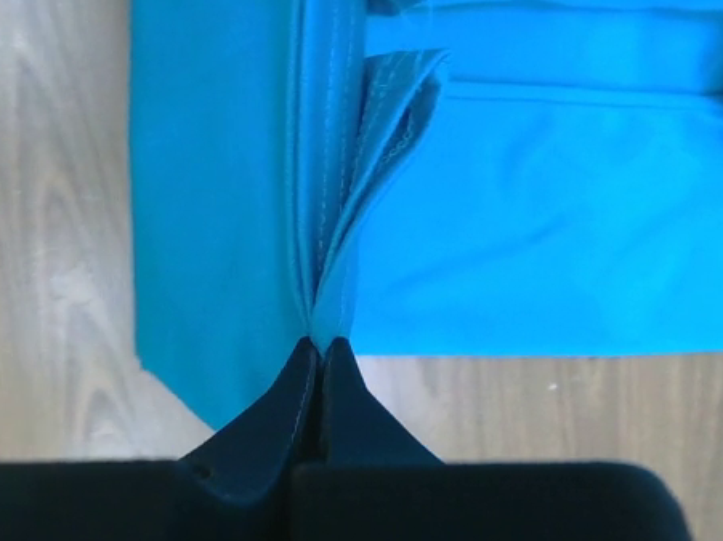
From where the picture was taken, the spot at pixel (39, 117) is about 22.6 centimeters away.
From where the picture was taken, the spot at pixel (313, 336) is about 14.3 centimeters away.
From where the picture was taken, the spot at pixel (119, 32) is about 22.5 centimeters away.
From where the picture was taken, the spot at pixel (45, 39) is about 22.1 centimeters away.
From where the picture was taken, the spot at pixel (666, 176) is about 26.9 centimeters away.
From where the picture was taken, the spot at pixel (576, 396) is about 28.6 centimeters away.
